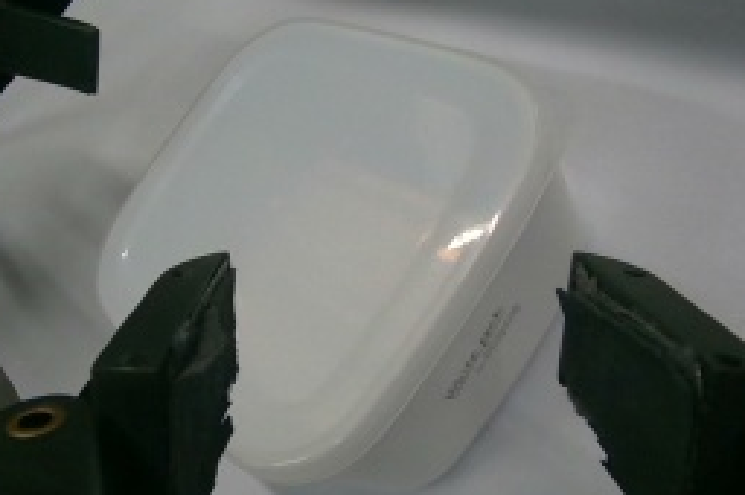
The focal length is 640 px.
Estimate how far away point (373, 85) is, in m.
0.168
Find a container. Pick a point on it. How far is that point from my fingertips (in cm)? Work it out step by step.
Where the fingertips would meet: at (395, 301), depth ≈ 11.2 cm
Container: at (353, 167), depth ≈ 16.1 cm
Forward = object depth − fingertip depth = 16.1 − 11.2 = 4.9 cm
Right of the fingertips ≈ -0.7 cm
Down from the fingertips ≈ -3.1 cm
Straight-line distance = √(forward² + right² + down²) = √(4.9² + (-0.7)² + (-3.1)²) = 5.8 cm
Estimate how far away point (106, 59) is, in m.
0.401
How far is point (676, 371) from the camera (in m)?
0.072
